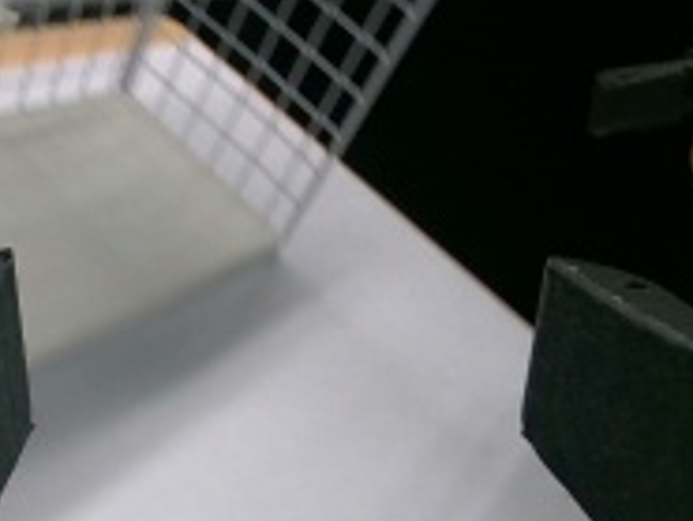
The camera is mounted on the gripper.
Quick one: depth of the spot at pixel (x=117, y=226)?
43.5 cm
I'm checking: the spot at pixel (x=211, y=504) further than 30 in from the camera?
No
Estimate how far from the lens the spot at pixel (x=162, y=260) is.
43.5 cm
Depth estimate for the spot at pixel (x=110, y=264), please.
41.0 cm
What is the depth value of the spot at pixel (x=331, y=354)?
47.3 cm
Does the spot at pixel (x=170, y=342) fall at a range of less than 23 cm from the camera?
No
